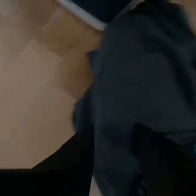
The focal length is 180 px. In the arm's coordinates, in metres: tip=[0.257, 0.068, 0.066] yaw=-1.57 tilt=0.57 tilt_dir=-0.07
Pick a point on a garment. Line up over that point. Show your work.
Garment: at (157, 81)
Spot straight below the gripper: (108, 133)
Gap right in the picture: about 0.047 m
Gap up in the picture: about 0.047 m
Picture right, in the arm's axes = (cos(yaw), sin(yaw)) = (cos(-1.57), sin(-1.57)) = (0.001, -1.000)
Picture up, in the arm's axes = (-sin(yaw), cos(yaw)) = (1.000, 0.001)
Move = gap right * picture right + gap up * picture up = 0.047 * (0.001, -1.000) + 0.047 * (1.000, 0.001) = (0.047, -0.047) m
New position = tip + move = (0.257, 0.068) + (0.047, -0.047) = (0.304, 0.021) m
Distance to move = sqrt(0.047^2 + (-0.047)^2) = 0.066 m
Already lined up (within 0.02 m)? 0.066 >= 0.02, so no
